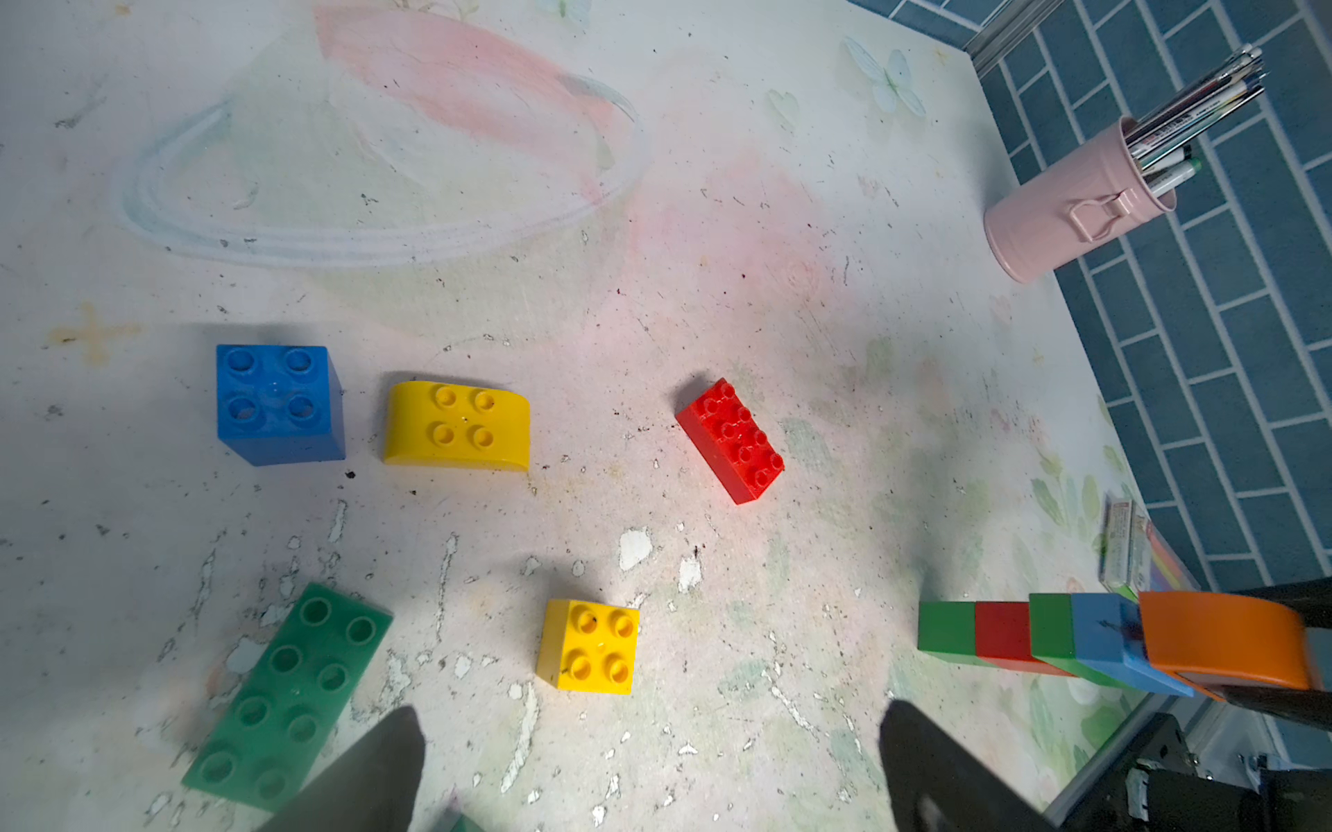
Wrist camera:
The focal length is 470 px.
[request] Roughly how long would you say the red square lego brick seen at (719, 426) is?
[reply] I'd guess 6.2 centimetres.
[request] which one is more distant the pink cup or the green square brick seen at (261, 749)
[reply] The pink cup is the more distant one.
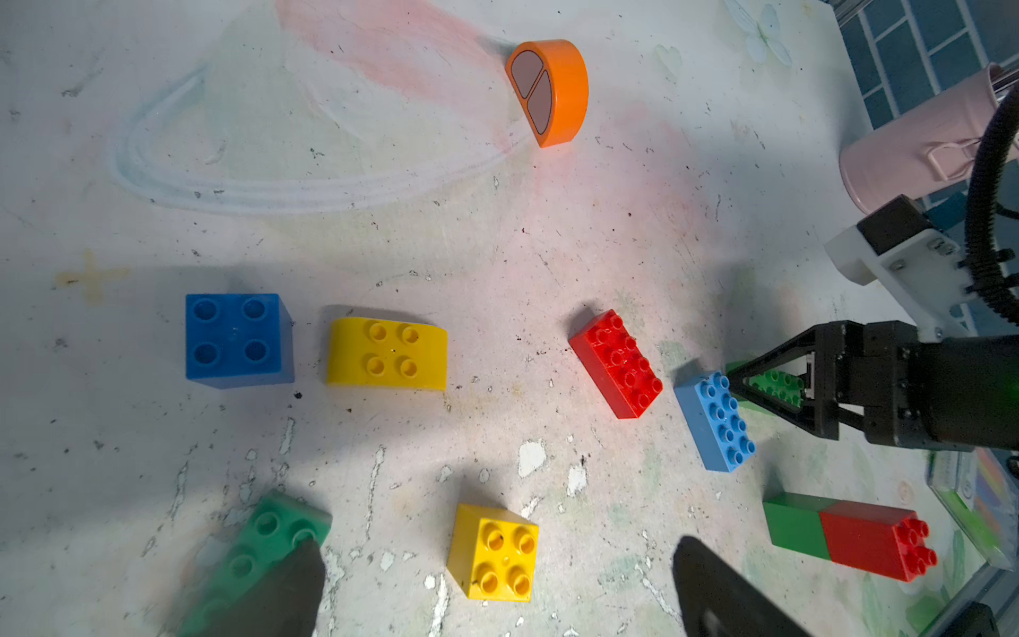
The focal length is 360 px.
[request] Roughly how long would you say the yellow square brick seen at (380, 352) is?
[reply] I'd guess 6.0 centimetres.
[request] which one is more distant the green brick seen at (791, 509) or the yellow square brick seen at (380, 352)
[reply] The green brick is the more distant one.
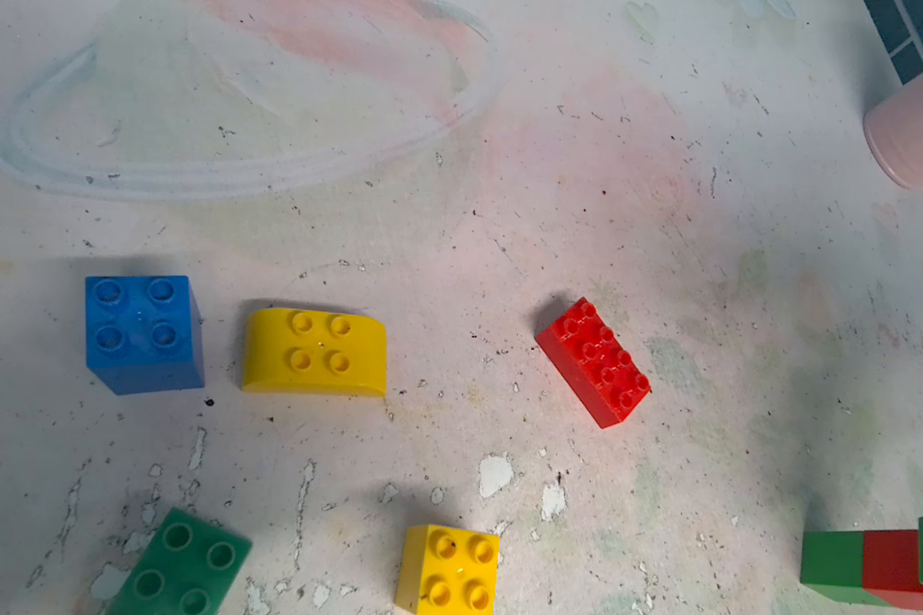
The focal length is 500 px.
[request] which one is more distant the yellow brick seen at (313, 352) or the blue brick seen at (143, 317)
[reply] The yellow brick is the more distant one.
